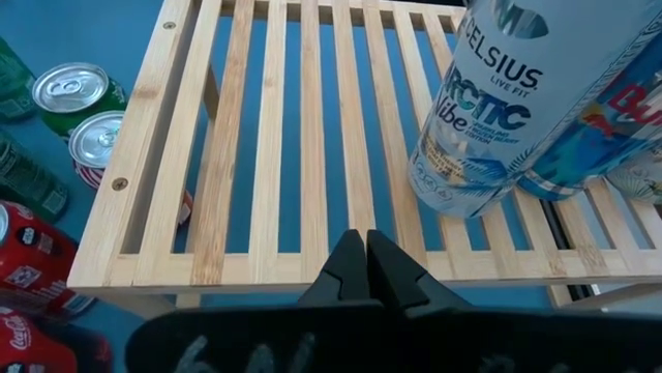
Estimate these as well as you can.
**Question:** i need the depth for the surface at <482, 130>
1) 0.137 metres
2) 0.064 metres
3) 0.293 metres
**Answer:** 1)

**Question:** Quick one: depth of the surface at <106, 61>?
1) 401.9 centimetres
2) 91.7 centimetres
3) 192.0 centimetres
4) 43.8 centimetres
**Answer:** 4)

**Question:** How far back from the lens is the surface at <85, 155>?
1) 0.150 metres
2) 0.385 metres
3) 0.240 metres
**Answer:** 3)

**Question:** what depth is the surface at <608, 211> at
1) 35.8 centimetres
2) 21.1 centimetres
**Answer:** 2)

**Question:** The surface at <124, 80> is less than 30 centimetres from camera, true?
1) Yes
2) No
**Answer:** 2)

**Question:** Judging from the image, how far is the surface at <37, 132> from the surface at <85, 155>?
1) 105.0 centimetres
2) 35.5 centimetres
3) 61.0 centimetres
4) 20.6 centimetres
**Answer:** 4)

